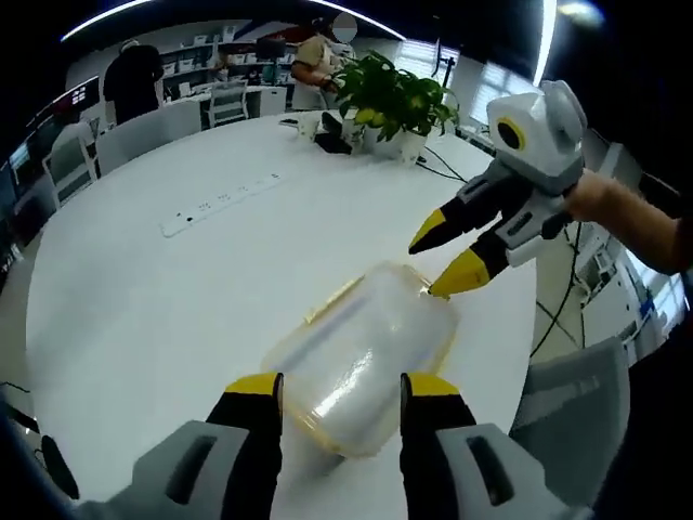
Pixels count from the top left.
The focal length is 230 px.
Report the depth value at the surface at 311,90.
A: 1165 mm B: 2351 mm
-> A
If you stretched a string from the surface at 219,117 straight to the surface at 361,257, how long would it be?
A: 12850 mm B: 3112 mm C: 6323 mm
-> B
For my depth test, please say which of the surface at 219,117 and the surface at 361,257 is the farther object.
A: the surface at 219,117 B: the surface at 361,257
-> A
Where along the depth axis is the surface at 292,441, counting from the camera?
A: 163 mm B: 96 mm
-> A
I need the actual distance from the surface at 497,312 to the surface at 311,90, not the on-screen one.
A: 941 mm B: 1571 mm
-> B
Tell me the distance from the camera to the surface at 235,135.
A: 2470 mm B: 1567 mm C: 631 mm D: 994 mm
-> C
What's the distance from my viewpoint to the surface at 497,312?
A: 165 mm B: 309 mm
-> B
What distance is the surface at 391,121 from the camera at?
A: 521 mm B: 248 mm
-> A
